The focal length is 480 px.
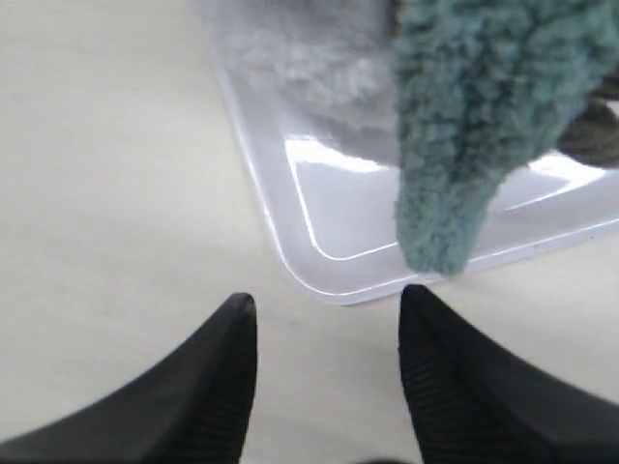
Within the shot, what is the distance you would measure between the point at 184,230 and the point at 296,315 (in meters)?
0.071

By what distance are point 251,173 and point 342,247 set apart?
0.186ft

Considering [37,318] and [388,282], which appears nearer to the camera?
[388,282]

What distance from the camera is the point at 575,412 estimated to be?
6.1 centimetres

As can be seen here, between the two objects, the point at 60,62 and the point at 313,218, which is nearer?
the point at 313,218

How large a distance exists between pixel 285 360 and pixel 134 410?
16.3cm

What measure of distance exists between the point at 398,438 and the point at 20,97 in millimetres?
262

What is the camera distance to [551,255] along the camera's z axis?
0.200 metres

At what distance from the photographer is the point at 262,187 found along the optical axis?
229 mm

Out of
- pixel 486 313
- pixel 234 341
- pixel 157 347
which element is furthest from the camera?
pixel 157 347

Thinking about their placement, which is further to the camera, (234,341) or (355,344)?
(355,344)

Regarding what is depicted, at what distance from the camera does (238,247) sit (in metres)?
0.233

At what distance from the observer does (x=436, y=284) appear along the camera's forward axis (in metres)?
0.209

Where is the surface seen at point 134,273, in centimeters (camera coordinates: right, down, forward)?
(-8.9, 3.0, 24.5)

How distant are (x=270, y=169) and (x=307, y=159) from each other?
1.8 centimetres

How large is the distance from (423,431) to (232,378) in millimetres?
42

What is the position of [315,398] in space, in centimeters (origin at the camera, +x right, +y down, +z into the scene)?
(0.3, 8.4, 21.9)

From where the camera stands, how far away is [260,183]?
0.229 meters

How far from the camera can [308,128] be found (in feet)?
0.742

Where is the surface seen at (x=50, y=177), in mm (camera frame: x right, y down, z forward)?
(-139, -20, 259)

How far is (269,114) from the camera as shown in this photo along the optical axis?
230mm

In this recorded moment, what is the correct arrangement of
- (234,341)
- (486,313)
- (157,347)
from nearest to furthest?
1. (234,341)
2. (486,313)
3. (157,347)

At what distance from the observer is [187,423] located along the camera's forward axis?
63 mm
